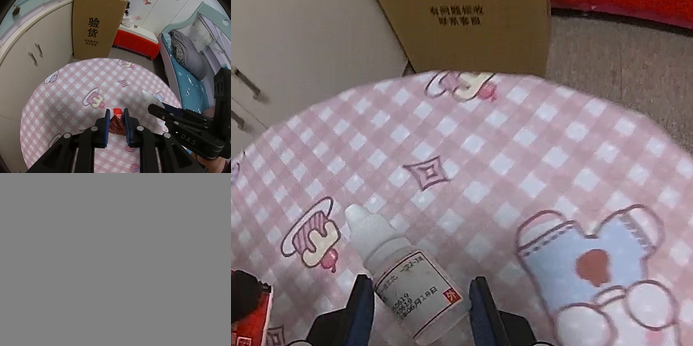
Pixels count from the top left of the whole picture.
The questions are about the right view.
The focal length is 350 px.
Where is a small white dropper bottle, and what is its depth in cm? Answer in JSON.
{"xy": [406, 281], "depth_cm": 11.2}
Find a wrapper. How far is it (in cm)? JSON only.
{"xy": [247, 329], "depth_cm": 13.0}
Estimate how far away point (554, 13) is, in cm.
115.0
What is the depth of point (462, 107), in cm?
23.8
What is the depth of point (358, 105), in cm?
27.1
